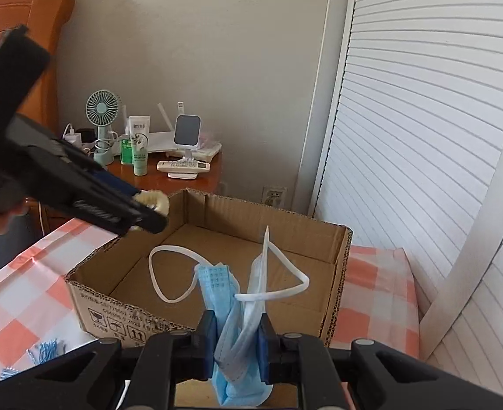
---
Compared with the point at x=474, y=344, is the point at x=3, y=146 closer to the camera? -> Yes
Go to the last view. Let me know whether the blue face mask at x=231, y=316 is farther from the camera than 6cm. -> Yes
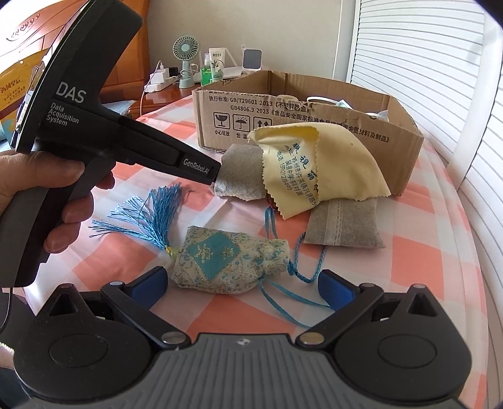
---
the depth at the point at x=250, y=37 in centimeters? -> 80
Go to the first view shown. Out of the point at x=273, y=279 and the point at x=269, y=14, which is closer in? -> point at x=273, y=279
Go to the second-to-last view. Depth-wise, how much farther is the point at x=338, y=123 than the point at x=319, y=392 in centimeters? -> 89
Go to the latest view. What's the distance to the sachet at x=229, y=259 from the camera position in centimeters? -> 14
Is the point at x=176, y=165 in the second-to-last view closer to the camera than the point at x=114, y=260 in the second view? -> No
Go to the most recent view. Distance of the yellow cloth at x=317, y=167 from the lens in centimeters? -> 18
